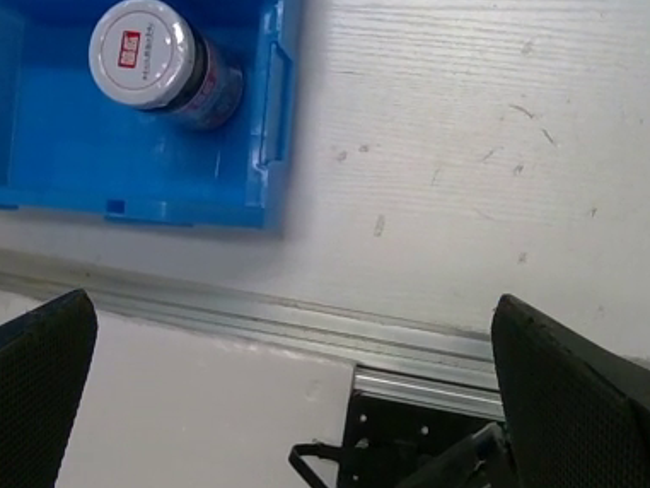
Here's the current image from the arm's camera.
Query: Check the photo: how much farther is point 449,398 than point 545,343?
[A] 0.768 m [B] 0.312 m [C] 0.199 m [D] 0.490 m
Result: B
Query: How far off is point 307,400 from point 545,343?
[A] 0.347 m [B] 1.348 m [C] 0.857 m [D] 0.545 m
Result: A
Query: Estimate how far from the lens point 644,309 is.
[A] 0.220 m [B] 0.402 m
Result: B
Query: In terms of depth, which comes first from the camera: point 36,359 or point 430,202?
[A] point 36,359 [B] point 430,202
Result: A
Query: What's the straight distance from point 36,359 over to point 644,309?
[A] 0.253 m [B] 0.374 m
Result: B
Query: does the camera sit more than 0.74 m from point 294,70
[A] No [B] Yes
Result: A
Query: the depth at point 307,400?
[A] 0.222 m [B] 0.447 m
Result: B
